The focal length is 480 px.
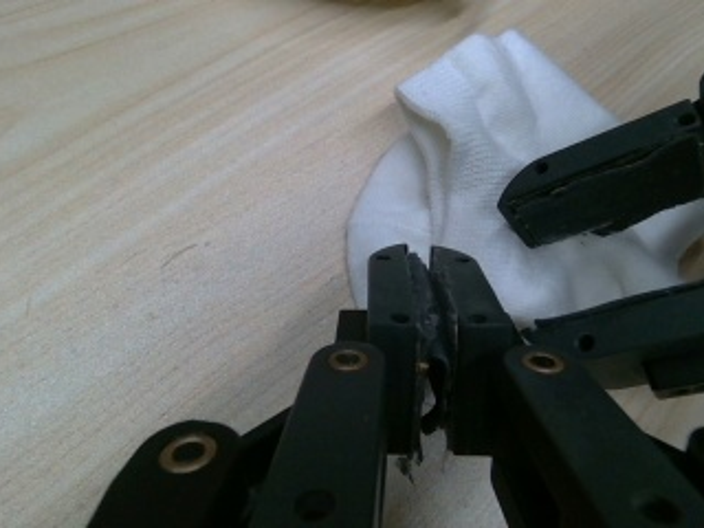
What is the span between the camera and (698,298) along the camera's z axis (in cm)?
7.2

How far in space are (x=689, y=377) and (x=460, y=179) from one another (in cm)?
6.0

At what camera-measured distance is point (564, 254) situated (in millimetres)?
109

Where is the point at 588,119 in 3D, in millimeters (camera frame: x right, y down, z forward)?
(67, -41, 131)

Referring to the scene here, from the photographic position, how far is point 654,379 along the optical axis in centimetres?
7.4

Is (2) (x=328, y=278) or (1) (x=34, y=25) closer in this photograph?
(2) (x=328, y=278)

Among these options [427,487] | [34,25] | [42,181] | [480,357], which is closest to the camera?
[480,357]

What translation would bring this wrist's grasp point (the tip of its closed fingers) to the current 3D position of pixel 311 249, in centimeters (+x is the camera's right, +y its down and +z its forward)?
(-2.6, -1.1, 0.7)

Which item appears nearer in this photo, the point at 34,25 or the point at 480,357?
the point at 480,357

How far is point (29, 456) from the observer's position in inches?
3.70

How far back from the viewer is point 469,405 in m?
0.071

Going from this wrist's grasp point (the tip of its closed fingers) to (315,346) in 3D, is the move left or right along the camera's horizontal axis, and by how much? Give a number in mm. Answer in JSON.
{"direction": "left", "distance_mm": 24}

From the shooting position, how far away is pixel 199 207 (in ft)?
0.398

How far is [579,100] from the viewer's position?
0.134m

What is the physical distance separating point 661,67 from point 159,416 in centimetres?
19.8

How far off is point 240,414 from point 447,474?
0.148 ft

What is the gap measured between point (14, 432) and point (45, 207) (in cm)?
5.1

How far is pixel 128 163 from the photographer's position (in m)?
0.125

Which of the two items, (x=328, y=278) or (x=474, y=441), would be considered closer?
(x=474, y=441)

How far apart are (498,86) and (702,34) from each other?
13.1 cm

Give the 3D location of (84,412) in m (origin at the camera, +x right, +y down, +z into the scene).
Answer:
(-0.053, 0.030, 0.098)

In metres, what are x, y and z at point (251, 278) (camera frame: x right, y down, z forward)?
(-0.024, 0.003, 0.115)

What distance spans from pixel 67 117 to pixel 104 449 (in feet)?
0.281

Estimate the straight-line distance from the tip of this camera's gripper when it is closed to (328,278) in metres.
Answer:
0.022

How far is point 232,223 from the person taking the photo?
4.75 inches

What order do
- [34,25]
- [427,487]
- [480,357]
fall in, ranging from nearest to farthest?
[480,357], [427,487], [34,25]

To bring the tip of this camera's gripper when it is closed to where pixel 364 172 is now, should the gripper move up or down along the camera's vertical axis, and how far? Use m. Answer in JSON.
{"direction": "up", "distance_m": 0.033}
